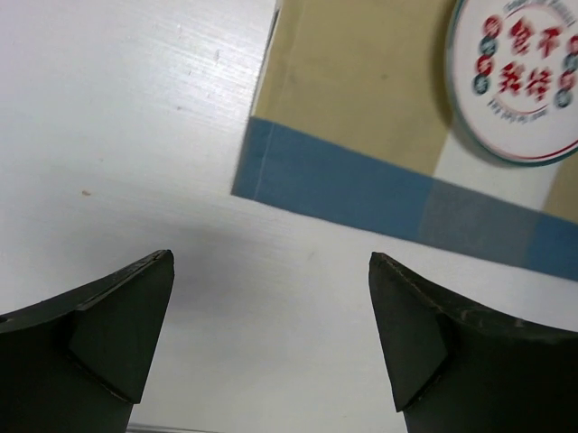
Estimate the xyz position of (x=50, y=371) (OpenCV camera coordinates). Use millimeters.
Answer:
(-48, 31, 72)

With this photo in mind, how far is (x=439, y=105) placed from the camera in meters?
0.324

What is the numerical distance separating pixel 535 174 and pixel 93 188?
0.420m

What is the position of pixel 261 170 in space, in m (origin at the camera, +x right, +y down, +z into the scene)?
(-0.018, -0.042, 0.306)

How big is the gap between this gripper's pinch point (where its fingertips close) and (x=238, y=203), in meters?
0.166

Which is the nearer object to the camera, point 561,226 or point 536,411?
point 536,411

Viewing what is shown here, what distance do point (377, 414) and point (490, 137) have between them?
1.035ft

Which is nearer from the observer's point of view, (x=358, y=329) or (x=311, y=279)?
(x=311, y=279)

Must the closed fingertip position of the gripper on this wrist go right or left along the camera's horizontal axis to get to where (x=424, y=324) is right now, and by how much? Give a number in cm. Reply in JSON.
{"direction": "right", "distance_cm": 4.2}

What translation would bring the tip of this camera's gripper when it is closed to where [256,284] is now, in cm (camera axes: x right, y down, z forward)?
(-1.9, 4.3, 17.9)

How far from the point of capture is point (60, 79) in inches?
10.40

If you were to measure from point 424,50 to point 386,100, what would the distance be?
0.181 ft

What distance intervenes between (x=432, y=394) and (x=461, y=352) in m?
0.023

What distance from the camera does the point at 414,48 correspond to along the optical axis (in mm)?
309

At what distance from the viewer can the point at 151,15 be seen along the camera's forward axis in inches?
10.48

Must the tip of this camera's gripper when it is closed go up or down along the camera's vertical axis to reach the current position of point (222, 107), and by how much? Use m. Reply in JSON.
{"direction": "up", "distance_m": 0.109}

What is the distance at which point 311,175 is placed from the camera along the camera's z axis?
315mm

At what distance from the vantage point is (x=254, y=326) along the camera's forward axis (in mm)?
337

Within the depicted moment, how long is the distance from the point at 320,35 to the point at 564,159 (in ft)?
0.941

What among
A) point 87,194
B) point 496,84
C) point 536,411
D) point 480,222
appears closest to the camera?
point 536,411

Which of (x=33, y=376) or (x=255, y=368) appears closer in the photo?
(x=33, y=376)

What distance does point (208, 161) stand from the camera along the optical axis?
29.7cm

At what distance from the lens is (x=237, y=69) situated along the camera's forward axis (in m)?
0.286

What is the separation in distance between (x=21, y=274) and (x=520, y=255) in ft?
1.577

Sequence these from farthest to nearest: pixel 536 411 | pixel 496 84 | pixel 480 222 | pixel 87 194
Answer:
pixel 480 222, pixel 496 84, pixel 87 194, pixel 536 411

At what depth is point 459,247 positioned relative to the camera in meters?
0.361

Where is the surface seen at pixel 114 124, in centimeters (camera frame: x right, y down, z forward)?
(-13.2, -7.6, 27.7)
